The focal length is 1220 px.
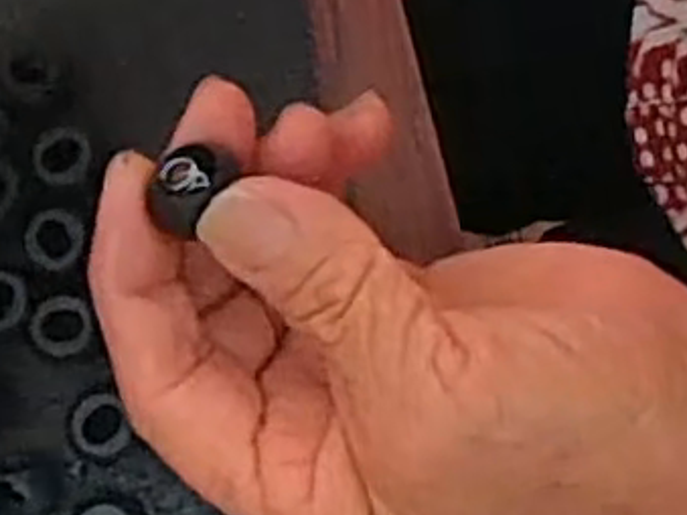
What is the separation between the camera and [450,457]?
207 millimetres

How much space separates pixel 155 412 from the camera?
0.222 meters

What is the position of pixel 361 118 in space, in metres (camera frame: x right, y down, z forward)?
(0.004, -0.028, 0.244)

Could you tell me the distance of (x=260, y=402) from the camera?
0.227 meters

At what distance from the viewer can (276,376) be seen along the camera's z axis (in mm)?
240

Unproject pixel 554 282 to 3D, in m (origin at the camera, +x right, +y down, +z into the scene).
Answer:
(0.041, 0.005, 0.239)

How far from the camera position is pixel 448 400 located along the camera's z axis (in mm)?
205

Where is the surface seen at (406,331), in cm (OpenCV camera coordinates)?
(1.1, 1.3, 21.1)

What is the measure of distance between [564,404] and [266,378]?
6.1cm

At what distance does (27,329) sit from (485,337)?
114 millimetres

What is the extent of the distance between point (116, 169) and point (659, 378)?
0.104 meters

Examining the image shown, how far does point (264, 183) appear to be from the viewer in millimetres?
216

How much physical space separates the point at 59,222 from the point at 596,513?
0.135 metres

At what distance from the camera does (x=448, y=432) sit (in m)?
0.205

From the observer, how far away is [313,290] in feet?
0.716

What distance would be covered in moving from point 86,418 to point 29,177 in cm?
5.7

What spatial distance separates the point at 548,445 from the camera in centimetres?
20.8
